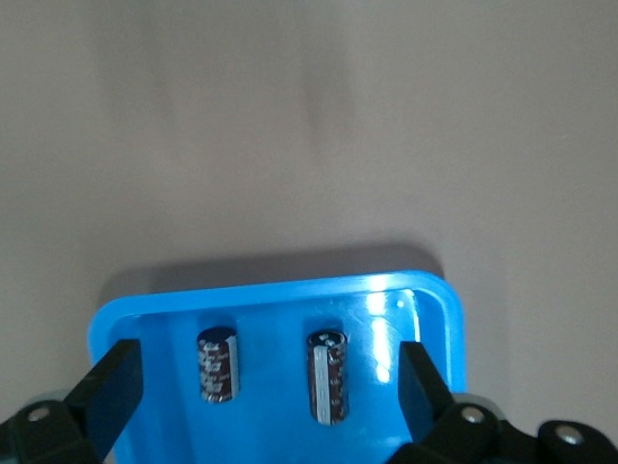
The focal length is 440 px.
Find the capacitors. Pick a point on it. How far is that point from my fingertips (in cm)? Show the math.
Where the fingertips would meet: at (270, 364), depth: about 16.4 cm
Capacitors: at (217, 364), depth: about 30.8 cm
Ahead = object depth - fingertip depth = 30.8 - 16.4 = 14.4 cm
Right of the fingertips: about -4.7 cm
Down from the fingertips: about 5.4 cm
Total distance = sqrt(ahead^2 + right^2 + down^2) = sqrt(14.4^2 + (-4.7)^2 + 5.4^2) = 16.1 cm
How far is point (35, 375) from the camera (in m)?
0.35
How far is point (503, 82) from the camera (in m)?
0.29
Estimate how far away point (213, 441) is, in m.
0.35
